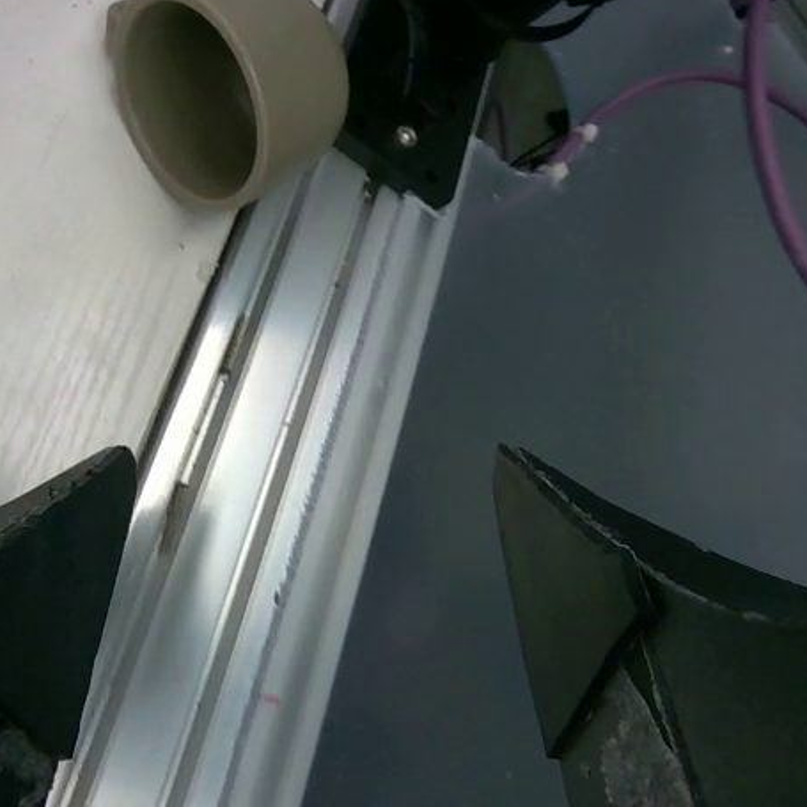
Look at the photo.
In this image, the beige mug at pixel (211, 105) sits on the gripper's left.
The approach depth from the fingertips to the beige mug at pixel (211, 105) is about 0.160m.
